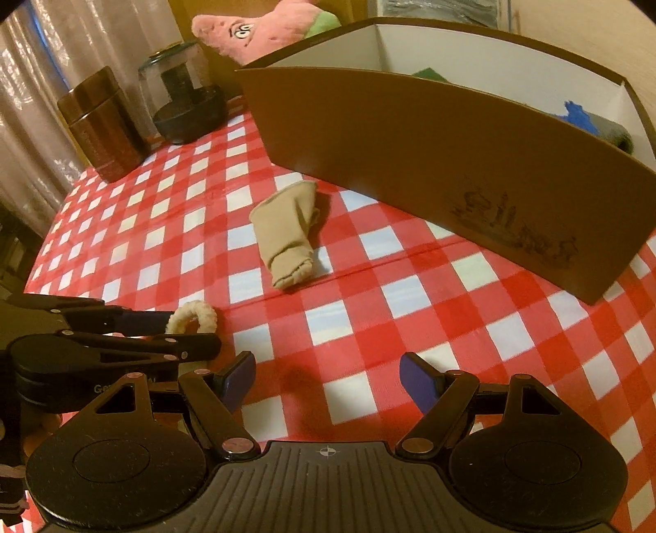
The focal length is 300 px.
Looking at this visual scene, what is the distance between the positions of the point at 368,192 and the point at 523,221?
0.13 m

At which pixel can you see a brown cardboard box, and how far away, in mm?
(431, 163), 180 mm

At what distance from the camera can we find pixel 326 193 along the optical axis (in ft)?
0.88

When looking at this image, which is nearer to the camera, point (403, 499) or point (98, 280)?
point (403, 499)

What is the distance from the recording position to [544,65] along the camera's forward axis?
0.21m

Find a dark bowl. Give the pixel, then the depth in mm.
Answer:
(190, 119), 376 mm

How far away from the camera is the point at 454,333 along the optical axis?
0.576ft

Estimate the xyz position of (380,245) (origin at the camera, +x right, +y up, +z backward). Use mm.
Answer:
(40, 28, -224)

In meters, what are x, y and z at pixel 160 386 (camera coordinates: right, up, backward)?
(-0.053, -0.033, -0.083)

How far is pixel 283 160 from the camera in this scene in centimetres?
29.3

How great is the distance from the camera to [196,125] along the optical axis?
388 millimetres

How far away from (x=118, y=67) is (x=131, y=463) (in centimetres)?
144.2

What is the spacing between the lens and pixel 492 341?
16.6 cm

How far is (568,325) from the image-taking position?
156 mm

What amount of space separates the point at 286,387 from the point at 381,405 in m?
0.06

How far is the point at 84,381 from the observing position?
0.09m

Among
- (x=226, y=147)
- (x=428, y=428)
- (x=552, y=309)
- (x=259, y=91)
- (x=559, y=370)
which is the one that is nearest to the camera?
(x=428, y=428)

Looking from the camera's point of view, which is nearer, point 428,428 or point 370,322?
point 428,428

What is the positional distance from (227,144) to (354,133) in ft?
0.78
